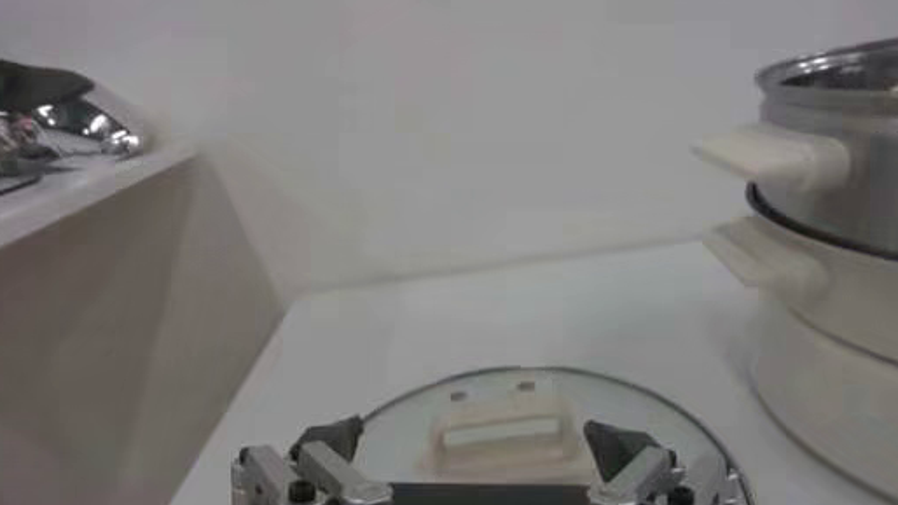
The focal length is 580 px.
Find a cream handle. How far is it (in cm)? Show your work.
Pixel: (774, 156)
Edges: (701, 140), (848, 172)
Apparent size = sqrt((848 - 701)^2 + (172 - 140)^2) = 150 px
Real size ≈ 7.9 cm
Distance from the camera = focal length * real size / apparent size = 580 * 7.9 / 150 = 30.5 cm
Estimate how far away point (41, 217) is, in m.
0.420
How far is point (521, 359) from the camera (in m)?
0.504
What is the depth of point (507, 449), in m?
0.350
